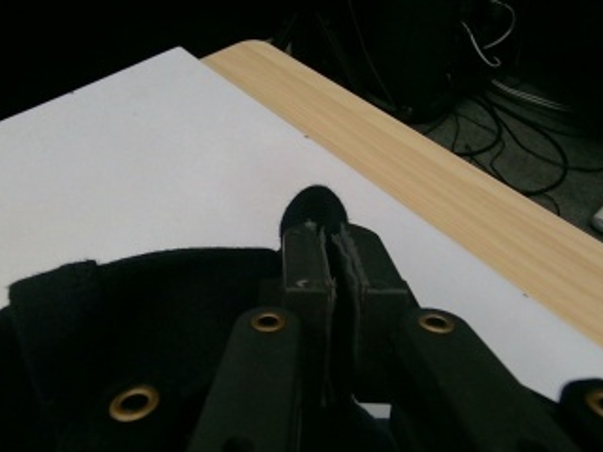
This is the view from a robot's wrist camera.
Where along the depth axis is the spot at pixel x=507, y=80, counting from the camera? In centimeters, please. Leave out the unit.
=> 153.9
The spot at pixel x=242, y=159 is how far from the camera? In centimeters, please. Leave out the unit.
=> 32.8
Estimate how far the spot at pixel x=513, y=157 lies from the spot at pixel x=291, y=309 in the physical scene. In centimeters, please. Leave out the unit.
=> 145.2
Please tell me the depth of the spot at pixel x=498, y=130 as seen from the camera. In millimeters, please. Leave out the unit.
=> 1415
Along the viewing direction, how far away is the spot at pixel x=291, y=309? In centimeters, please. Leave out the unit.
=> 8.0
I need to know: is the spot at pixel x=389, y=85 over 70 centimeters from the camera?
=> Yes
